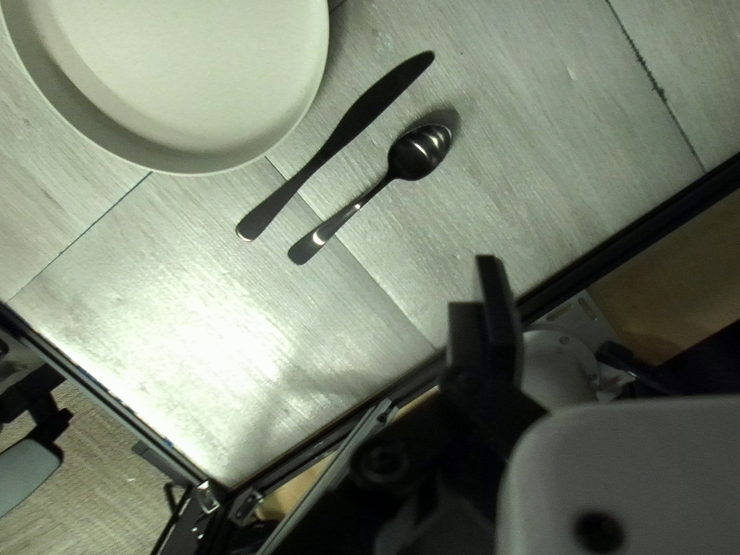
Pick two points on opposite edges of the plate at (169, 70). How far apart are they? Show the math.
True size ≈ 22.7 cm
Opposite edges: (38, 87), (318, 87)
Size in the image = 318 − 38 = 280 px
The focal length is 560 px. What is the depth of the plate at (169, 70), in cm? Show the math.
Depth = focal length × true size / size in the image = 560 × 22.7 / 280 = 45.4 cm
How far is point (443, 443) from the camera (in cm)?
10.2
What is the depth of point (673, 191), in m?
0.516
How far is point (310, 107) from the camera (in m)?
0.480
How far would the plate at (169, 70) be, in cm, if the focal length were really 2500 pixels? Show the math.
Depth = focal length × true size / size in the image = 2500 × 22.7 / 280 = 202.7 cm
